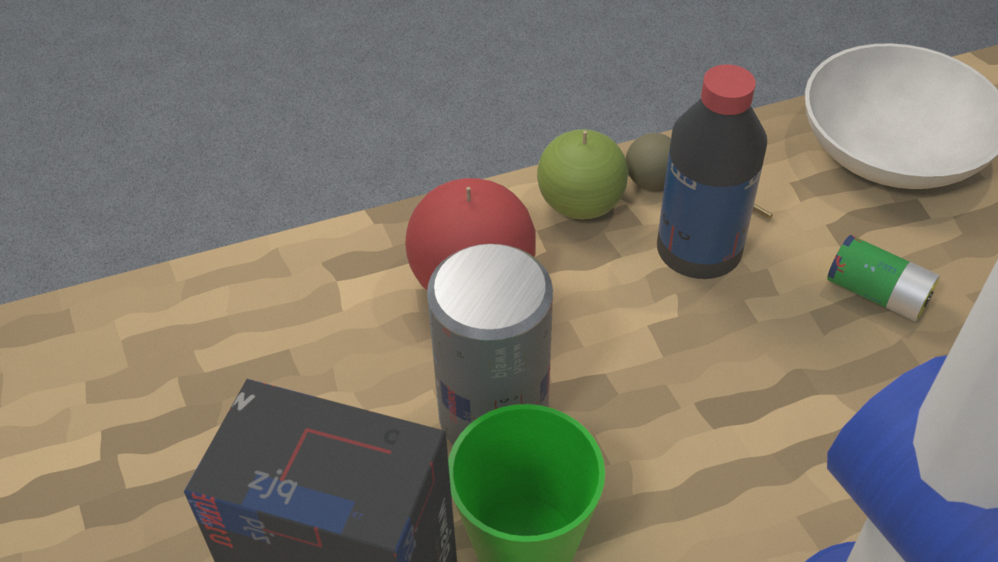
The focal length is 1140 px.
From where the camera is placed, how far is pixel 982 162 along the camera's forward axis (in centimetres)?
76.7

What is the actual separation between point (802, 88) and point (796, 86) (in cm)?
1.3

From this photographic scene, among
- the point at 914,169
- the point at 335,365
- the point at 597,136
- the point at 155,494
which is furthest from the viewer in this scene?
the point at 914,169

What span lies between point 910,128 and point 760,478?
1.084ft

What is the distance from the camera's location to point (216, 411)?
693mm

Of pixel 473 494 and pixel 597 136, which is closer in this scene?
pixel 473 494

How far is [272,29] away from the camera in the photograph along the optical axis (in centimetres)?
247.4

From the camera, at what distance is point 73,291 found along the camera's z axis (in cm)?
75.6

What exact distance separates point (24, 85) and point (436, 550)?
213.5cm

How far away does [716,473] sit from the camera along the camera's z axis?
2.167 ft

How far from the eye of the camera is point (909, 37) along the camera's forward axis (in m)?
2.429

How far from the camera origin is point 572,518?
62.5cm

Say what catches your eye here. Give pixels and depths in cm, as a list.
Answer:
- bowl [903,115]: 85.2 cm
- bottle [712,177]: 68.6 cm

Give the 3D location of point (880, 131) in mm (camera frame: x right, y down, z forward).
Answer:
(282, -110, 841)

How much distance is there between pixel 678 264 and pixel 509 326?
0.697ft

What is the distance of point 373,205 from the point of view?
212.6 centimetres

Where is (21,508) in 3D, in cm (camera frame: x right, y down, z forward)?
(-27.3, 13.0, 65.1)

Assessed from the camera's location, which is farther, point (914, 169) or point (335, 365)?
point (914, 169)
